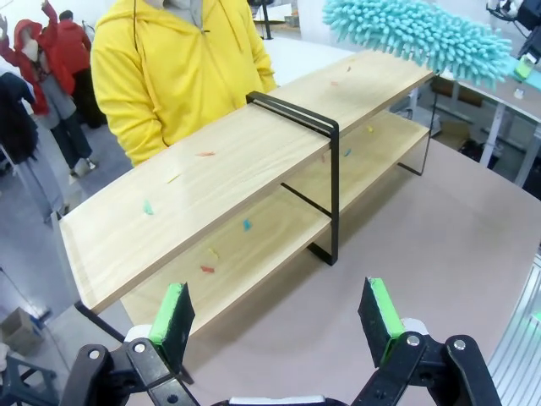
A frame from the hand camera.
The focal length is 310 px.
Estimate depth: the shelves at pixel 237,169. approx. 16.8 in
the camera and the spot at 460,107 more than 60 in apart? yes
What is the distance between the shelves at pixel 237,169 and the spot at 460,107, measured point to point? approx. 100.6 in
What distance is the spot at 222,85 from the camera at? approx. 25.8 in
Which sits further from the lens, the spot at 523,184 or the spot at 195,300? the spot at 523,184
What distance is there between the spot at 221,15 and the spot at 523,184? approx. 73.1 in
